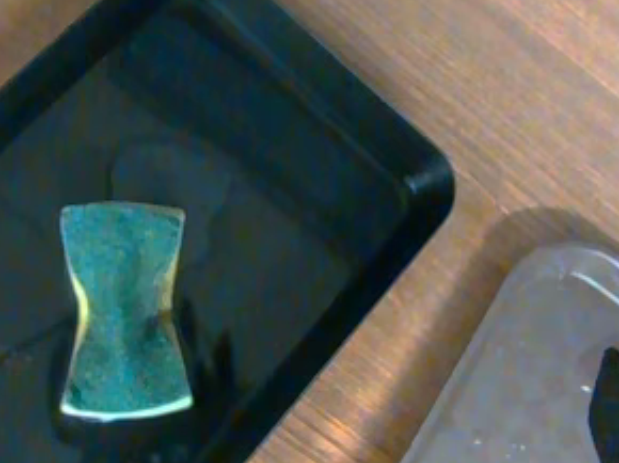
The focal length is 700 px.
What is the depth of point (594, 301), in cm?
36.5
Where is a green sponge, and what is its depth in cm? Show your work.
Position in the image: (120, 237)
Endpoints: (125, 203), (125, 417)
Apparent span = 417 - 203 = 214 px
Actual span ≈ 9.0 cm
Depth = focal length · actual span / apparent span = 700 · 9.0 / 214 = 29.4 cm
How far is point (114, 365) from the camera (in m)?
0.293
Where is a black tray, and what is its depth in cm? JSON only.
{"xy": [186, 105], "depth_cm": 35.9}
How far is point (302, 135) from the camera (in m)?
0.364
